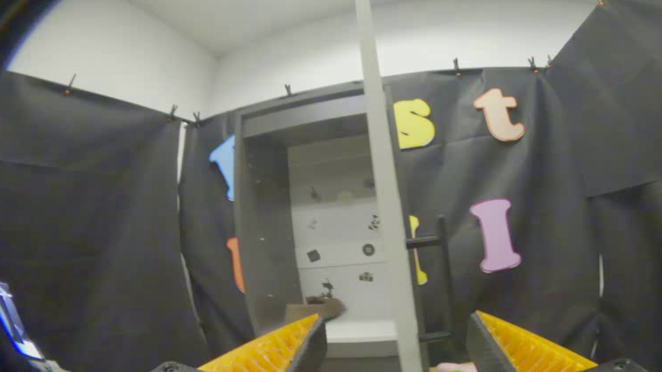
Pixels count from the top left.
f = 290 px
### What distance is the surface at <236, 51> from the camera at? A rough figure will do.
246 cm

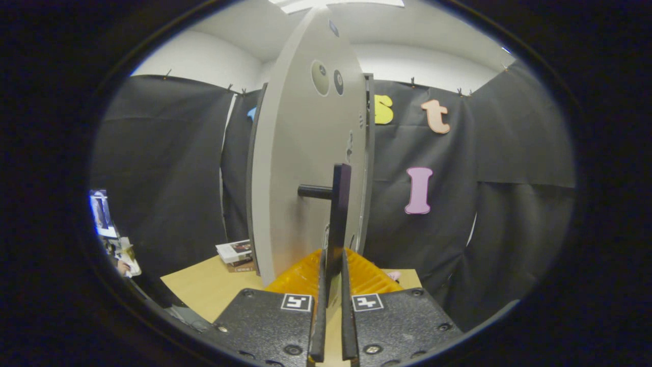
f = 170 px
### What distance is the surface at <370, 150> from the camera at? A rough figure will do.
44 cm

